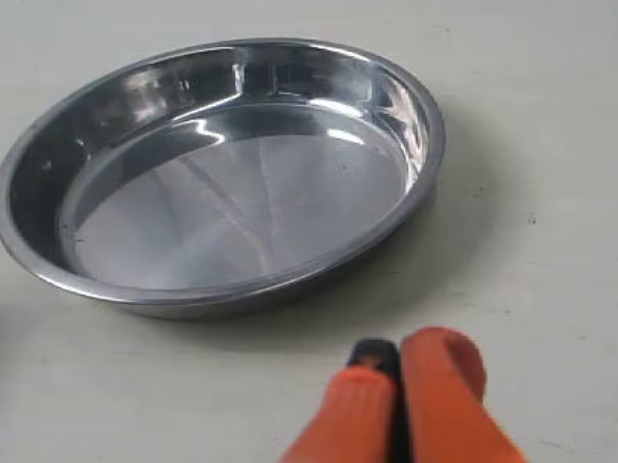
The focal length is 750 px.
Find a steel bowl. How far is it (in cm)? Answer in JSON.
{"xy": [223, 169], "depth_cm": 44.5}
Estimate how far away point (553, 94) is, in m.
0.489
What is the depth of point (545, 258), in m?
0.373
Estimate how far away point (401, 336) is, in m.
0.340
